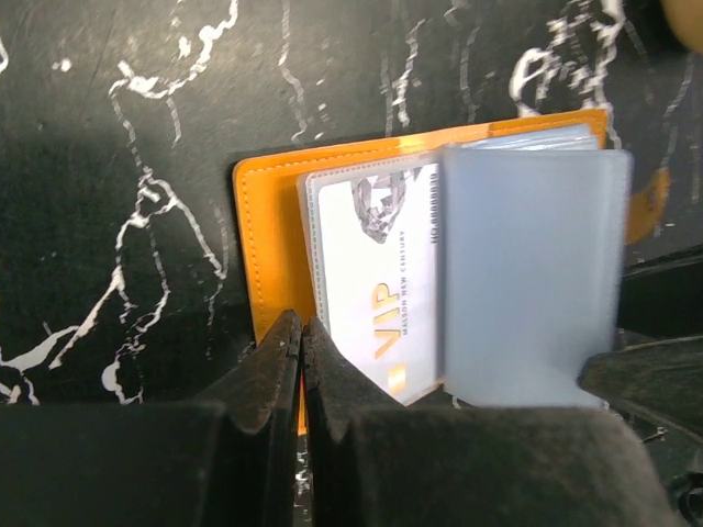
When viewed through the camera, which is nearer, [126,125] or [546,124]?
[126,125]

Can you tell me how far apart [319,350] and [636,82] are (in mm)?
200

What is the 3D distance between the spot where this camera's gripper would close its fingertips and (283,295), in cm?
1.6

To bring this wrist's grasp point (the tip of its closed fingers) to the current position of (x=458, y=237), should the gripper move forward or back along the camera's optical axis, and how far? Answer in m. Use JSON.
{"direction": "forward", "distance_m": 0.022}

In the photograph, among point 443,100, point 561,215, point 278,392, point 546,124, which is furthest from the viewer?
point 546,124

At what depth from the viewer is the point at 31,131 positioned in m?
0.118

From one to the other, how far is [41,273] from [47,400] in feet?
0.132

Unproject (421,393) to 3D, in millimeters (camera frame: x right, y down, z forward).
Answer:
(26, 50, 184)

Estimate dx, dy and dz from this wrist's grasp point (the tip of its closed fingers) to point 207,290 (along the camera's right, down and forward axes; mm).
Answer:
(-31, -10, 3)

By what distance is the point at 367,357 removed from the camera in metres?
0.164

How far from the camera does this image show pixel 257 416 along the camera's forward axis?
0.233 ft

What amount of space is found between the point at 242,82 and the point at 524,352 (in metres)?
0.129

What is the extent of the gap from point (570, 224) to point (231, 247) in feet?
0.351

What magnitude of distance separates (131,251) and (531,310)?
0.131m

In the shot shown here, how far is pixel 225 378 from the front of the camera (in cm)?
9.1

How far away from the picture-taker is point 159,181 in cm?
13.7

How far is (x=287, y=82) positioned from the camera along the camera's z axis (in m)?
0.148

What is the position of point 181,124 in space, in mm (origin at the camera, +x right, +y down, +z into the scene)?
(-50, -41, 136)

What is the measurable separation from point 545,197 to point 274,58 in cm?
9.5

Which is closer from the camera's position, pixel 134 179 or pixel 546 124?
pixel 134 179

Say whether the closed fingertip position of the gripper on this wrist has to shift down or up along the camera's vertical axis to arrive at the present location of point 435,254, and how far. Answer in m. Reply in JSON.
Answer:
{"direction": "up", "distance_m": 0.022}

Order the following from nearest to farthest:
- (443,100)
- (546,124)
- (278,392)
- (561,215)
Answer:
1. (278,392)
2. (561,215)
3. (443,100)
4. (546,124)

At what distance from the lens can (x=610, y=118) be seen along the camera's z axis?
218 millimetres

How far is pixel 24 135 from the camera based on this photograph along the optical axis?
0.386ft

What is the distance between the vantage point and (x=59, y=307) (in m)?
0.132

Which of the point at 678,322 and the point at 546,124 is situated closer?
the point at 678,322

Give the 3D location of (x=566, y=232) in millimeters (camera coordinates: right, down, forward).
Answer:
(67, -10, 155)
